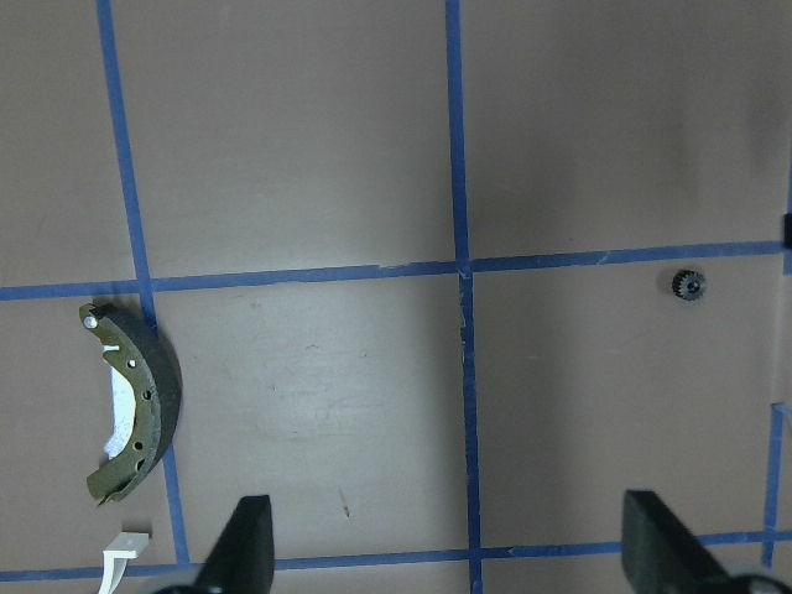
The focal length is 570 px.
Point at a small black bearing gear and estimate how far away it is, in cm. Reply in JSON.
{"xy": [688, 285], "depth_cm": 42.7}
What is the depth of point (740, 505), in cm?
46.5
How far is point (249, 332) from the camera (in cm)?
43.9
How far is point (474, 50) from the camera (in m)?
0.398
